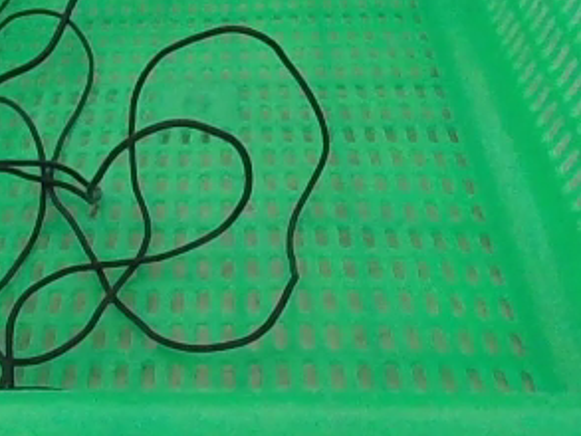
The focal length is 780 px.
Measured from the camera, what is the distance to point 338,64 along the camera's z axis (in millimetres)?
289

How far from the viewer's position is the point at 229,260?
0.22 meters

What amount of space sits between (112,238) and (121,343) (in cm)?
3.8

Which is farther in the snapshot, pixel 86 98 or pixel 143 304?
pixel 86 98

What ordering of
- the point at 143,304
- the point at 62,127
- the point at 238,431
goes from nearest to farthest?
the point at 238,431 < the point at 143,304 < the point at 62,127

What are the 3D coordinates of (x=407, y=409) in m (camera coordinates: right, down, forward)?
(0.012, 0.020, 0.085)

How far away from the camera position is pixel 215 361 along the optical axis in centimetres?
19.4

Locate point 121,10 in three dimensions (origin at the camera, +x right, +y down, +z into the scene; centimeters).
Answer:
(-6.7, -8.2, 31.1)

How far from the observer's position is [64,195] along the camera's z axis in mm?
233

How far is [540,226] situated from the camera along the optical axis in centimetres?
22.7

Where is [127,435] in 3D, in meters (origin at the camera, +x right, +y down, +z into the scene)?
(-0.017, 0.023, 0.079)

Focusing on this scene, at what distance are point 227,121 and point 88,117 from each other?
0.155 feet

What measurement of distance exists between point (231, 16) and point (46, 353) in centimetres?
16.9

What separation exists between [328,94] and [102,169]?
3.30 inches

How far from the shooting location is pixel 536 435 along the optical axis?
0.08 metres

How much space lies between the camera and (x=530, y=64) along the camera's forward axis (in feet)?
0.85

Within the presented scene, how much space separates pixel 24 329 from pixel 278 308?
67 mm

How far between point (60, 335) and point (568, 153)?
0.15 metres

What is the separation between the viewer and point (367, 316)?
8.17 inches

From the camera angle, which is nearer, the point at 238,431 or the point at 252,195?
the point at 238,431

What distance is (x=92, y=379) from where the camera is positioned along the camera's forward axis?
0.19 metres

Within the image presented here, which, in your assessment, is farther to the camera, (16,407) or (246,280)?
(246,280)

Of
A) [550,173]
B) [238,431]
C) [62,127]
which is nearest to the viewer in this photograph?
[238,431]
